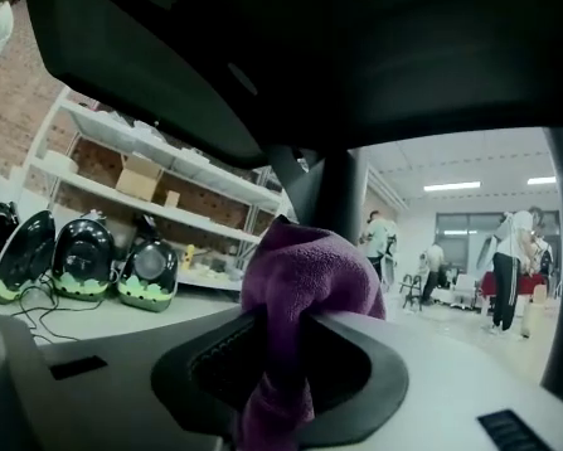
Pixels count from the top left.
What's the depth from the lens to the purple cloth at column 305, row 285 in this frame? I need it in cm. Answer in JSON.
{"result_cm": 10}
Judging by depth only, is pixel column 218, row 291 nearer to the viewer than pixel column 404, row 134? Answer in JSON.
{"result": false}
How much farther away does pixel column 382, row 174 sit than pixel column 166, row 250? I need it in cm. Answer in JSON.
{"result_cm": 312}
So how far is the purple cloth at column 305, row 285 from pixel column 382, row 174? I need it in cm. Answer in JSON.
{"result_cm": 491}
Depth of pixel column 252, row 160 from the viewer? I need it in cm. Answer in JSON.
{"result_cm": 23}
